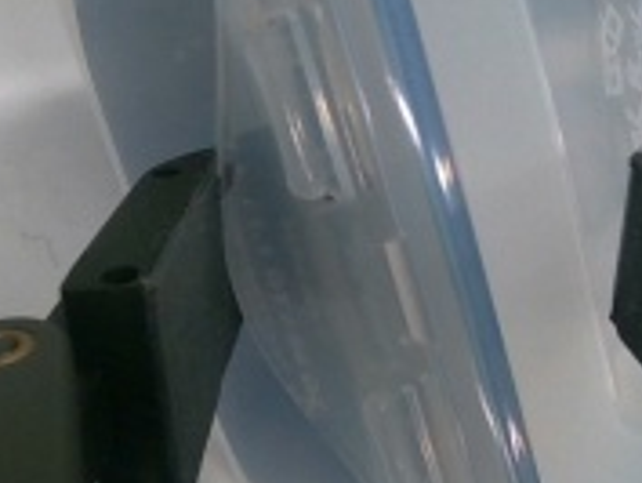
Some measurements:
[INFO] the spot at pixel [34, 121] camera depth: 153 mm.
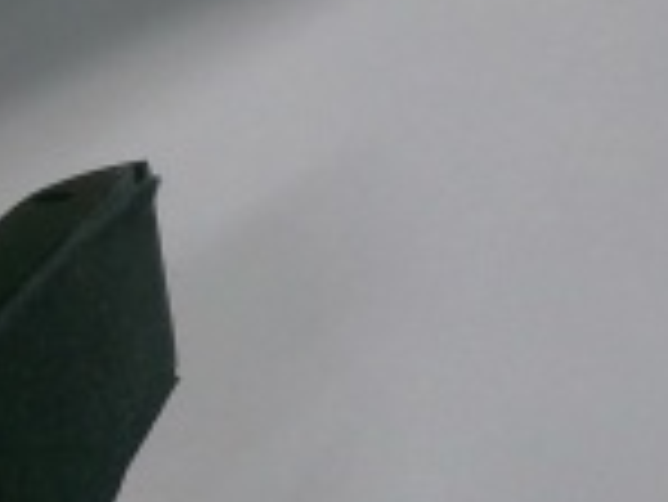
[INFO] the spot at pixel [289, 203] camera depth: 211 mm.
